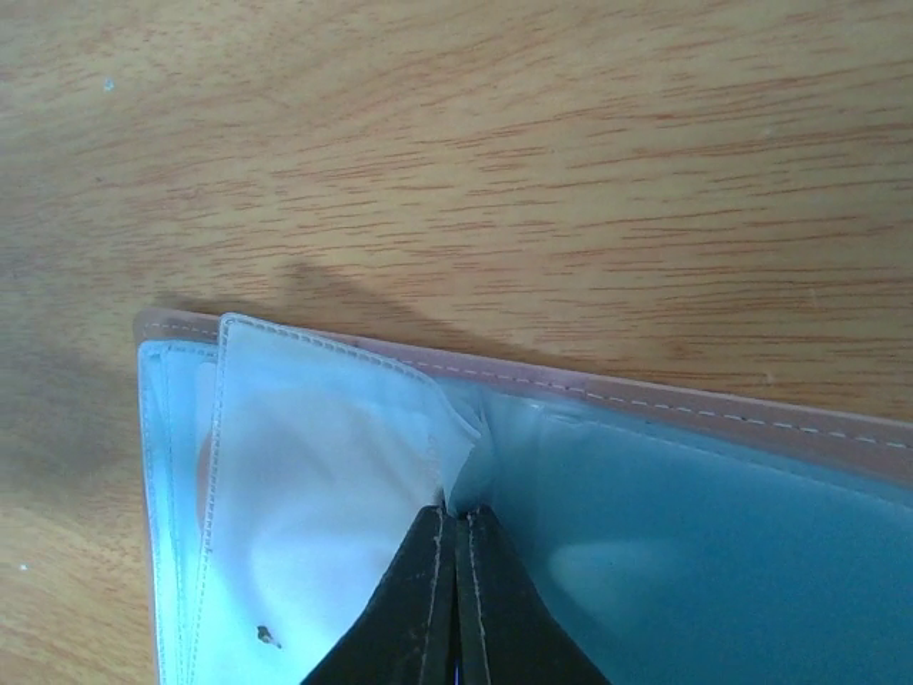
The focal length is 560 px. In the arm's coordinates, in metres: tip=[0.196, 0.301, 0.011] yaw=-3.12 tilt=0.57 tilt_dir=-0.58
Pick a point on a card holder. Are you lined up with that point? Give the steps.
Card holder: at (705, 535)
Where the gripper would land: (467, 526)
Gap right in the image ≈ 0.038 m
Gap up in the image ≈ 0.009 m
Image right, in the arm's axes = (cos(yaw), sin(yaw)) = (cos(-3.12), sin(-3.12)) = (-1.000, -0.022)
Image up, in the arm's axes = (-sin(yaw), cos(yaw)) = (0.022, -1.000)
Move = gap right * image right + gap up * image up = 0.038 * (-1.000, -0.022) + 0.009 * (0.022, -1.000) = (-0.038, -0.010) m
Target = tip + move = (0.196, 0.301) + (-0.038, -0.010) = (0.158, 0.291) m
Length of the move = sqrt((-0.038)^2 + (-0.010)^2) = 0.039 m
Lined up (within 0.02 m)? 0.039 >= 0.02, so no
